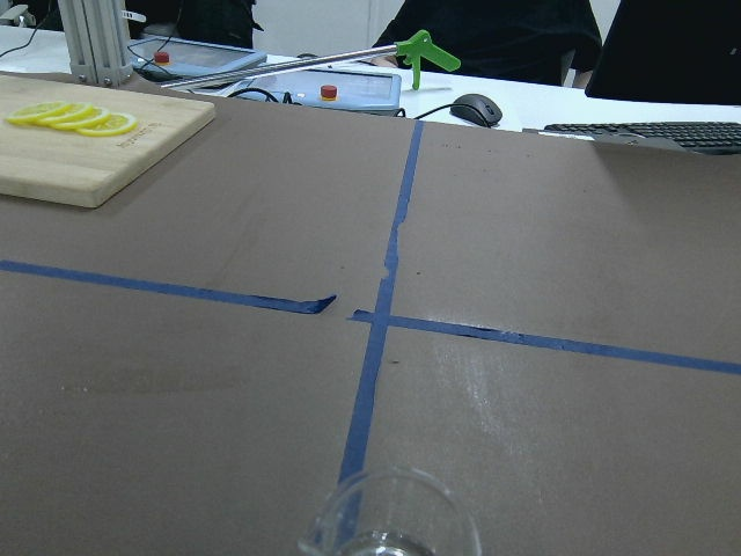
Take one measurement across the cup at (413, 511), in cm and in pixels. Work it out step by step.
Physical span ~ 6.3 cm
Endpoints: (321, 511), (466, 511)
Span in pixels = 466 - 321 = 145 px
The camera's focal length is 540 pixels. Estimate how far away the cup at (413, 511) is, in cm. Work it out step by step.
Depth = focal length * physical span / span in pixels = 540 * 6.3 / 145 = 23.5 cm
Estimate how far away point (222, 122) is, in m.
0.607
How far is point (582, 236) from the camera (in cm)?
45.3
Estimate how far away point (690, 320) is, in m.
0.366
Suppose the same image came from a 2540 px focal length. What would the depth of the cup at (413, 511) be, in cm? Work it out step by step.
Depth = focal length * physical span / span in pixels = 2540 * 6.3 / 145 = 110.4 cm
